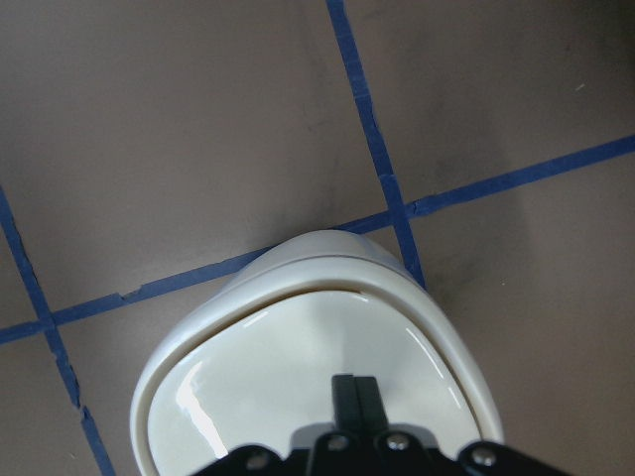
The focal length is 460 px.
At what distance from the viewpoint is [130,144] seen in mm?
285

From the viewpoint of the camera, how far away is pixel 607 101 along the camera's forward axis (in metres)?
0.273

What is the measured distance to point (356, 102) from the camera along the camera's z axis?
27.7 centimetres

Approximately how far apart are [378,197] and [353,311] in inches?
5.61

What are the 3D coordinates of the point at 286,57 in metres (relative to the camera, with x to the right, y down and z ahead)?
(-0.022, -0.107, 0.274)

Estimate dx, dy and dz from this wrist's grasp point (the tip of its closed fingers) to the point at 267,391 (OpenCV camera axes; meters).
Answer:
(-0.031, -0.005, 0.002)

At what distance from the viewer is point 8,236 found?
0.969ft

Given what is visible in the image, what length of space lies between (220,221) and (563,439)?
0.271 meters

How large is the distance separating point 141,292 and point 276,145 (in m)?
0.130

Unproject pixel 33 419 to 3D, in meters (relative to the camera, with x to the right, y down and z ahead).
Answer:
(-0.202, 0.129, 0.317)

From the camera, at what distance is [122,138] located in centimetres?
28.5

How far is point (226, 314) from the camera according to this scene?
155mm

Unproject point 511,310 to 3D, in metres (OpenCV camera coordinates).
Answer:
(0.121, 0.049, 0.295)

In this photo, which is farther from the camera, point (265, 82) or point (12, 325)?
point (12, 325)

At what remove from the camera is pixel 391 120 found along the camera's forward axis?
278 millimetres

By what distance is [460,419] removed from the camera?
16.1 cm

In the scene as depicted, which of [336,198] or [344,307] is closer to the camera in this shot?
[344,307]

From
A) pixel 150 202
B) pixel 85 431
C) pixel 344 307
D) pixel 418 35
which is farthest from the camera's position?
pixel 85 431

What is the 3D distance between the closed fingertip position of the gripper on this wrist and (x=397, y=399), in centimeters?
1.5

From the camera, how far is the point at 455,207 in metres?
0.285

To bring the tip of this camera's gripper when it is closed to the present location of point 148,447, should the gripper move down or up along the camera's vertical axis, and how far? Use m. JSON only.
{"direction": "down", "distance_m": 0.019}

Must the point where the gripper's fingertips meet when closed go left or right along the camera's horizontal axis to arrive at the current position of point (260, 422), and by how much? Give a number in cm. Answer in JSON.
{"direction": "left", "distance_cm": 3.4}

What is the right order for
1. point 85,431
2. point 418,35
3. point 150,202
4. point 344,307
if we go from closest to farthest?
point 344,307, point 418,35, point 150,202, point 85,431

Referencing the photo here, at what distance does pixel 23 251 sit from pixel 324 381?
0.242 meters

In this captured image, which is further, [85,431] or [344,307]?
[85,431]

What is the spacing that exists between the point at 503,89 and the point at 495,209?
0.072 metres
